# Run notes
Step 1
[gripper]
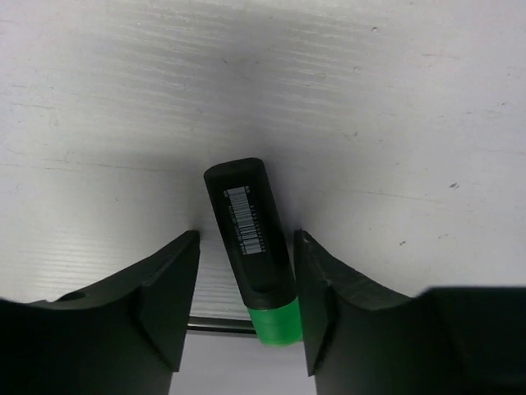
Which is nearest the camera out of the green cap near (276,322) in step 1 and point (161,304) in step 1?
That would be point (161,304) in step 1.
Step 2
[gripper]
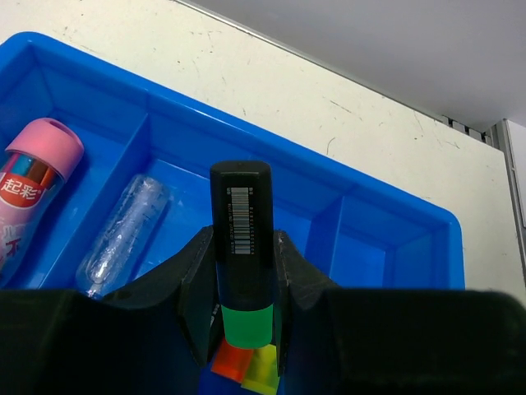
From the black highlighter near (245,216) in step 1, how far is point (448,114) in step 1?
Around 8.5 cm, point to point.
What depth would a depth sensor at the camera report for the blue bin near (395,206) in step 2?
About 25.6 cm.
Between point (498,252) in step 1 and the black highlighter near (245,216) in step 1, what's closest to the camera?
Going with the black highlighter near (245,216) in step 1.
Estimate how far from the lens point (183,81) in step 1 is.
Maybe 11.1 cm.
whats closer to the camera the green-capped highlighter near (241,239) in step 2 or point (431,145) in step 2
I'd say the green-capped highlighter near (241,239) in step 2.
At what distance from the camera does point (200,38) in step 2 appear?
37.4 cm or so.
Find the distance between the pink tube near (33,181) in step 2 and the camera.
Estimated at 21.2 cm.
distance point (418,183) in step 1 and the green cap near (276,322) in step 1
9.3 cm
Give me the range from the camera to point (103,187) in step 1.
Somewhere near 13.5 cm.
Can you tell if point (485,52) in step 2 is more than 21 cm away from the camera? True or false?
true
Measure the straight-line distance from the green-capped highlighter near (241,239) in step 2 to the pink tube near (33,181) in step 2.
roughly 16.5 cm
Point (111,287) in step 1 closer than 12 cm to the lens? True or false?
true
